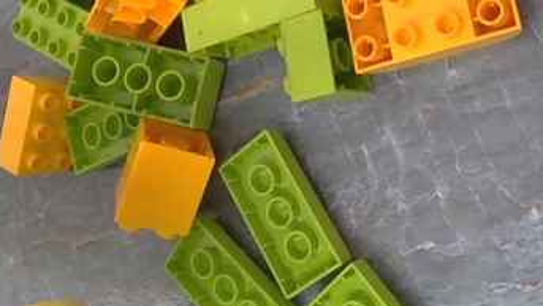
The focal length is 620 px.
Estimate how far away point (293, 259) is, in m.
0.26
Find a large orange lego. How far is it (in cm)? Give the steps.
Pixel: (171, 160)
Endpoints: (148, 229), (182, 127)
Size in pixels = √((182 - 148)² + (229 - 127)²) = 108 px
Physical size ≈ 4.6 cm
Distance = focal length × physical size / size in pixels = 620 × 4.6 / 108 = 26.4 cm
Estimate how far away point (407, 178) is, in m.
0.24
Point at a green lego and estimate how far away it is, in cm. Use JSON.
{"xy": [217, 275], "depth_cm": 27.7}
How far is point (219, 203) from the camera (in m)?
0.29
